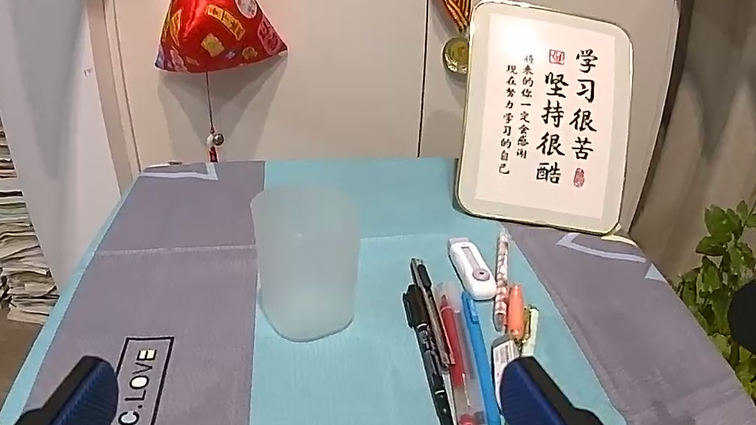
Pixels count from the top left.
To reach the white correction tape, does the red pyramid ornament need to go left or right, judging by the image?
Options: left | right
right
Consider the red pyramid ornament. Is the framed calligraphy sign to its right or its left in the image?
Options: left | right
right
In this wrist-camera shot, is the framed calligraphy sign to the right or the left of the frosted plastic cup?
Options: left | right
right
On screen, must the frosted plastic cup move down or up to reach the red pyramid ornament?
Options: down | up
up
